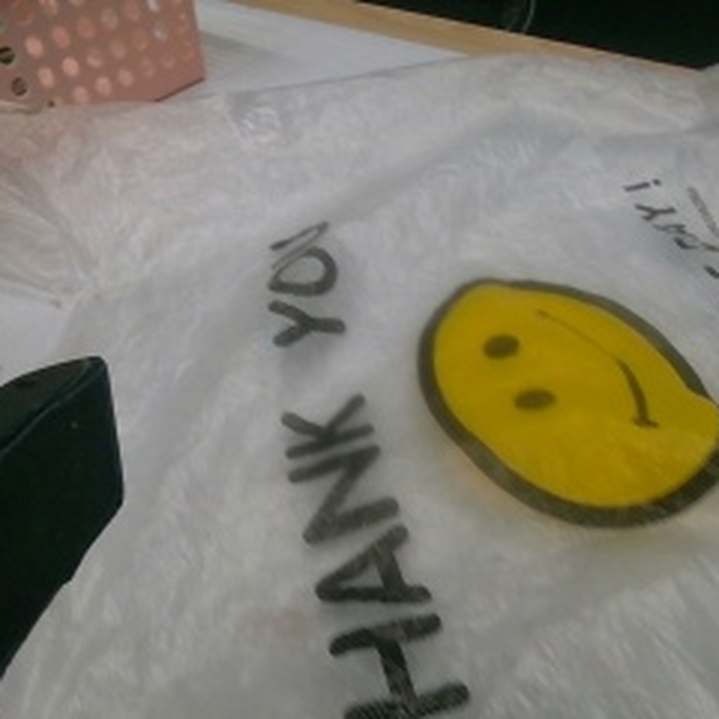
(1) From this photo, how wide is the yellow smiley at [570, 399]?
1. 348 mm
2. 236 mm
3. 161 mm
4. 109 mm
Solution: 4.
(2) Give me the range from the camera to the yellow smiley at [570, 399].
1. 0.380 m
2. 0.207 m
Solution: 2.
